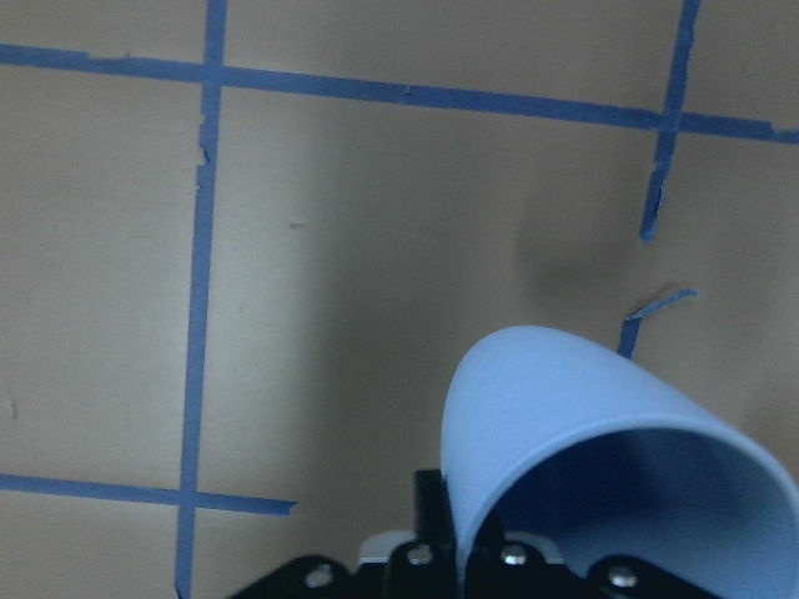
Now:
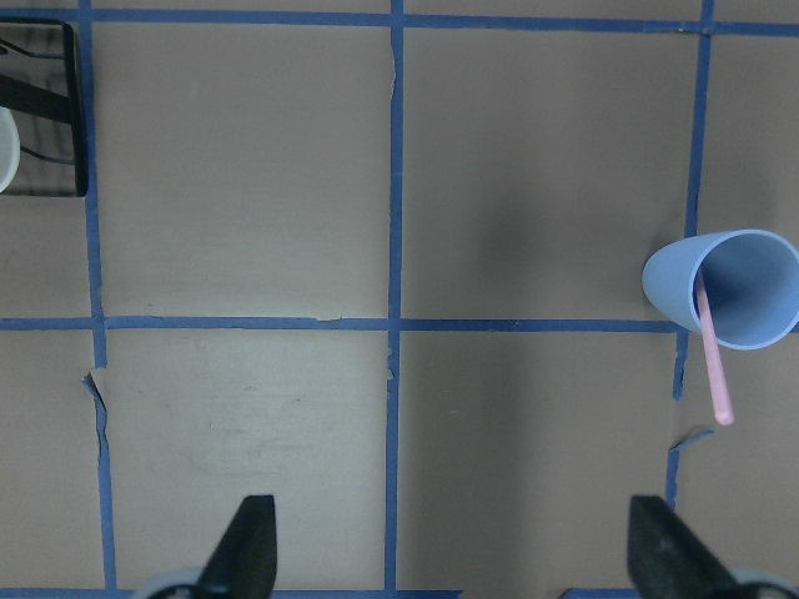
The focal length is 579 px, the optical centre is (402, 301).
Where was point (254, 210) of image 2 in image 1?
out of view
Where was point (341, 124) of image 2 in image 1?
out of view
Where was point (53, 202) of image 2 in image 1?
out of view
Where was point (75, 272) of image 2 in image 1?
out of view
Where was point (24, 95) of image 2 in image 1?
out of view
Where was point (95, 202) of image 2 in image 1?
out of view
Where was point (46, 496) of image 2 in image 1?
out of view
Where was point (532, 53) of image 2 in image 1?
out of view
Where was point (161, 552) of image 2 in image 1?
out of view
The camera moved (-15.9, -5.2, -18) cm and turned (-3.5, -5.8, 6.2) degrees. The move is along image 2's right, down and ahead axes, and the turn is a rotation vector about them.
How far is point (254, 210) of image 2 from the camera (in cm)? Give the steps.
Same point in image 1: out of view, so can't triangulate
Depth ~ 46.7 cm
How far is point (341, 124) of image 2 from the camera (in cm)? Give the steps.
Same point in image 1: out of view, so can't triangulate
Depth ~ 46.0 cm
